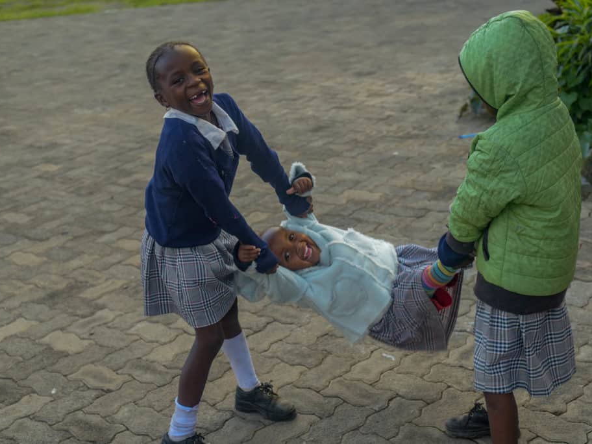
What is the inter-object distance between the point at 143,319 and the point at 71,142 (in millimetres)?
4067

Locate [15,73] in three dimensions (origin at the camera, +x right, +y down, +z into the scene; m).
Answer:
(-4.07, -2.16, 11.58)

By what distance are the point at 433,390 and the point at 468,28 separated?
29.7 ft

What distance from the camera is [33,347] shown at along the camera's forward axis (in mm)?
4225

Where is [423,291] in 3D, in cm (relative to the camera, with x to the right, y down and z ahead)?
(47, 26, 295)

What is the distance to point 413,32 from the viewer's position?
1189cm

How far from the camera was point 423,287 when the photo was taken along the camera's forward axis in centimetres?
294

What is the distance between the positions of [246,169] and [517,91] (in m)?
4.42

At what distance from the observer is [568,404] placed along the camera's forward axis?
10.9 ft

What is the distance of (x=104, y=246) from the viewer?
5439 mm

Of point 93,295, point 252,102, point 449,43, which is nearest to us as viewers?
point 93,295

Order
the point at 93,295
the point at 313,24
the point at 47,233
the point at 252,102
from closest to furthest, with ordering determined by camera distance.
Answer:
the point at 93,295, the point at 47,233, the point at 252,102, the point at 313,24

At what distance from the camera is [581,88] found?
6000 mm

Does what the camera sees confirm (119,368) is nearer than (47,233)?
Yes

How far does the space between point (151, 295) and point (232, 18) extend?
12582 mm

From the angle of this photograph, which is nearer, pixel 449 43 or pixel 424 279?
pixel 424 279

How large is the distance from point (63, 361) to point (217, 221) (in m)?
1.68

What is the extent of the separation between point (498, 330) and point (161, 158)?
1.32 m

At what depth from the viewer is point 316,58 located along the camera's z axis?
10.9 m

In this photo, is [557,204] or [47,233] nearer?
[557,204]

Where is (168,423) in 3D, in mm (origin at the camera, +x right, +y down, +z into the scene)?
(-561, 886, 3500)

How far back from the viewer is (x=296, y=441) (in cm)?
328

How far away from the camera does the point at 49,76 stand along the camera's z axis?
1116 centimetres
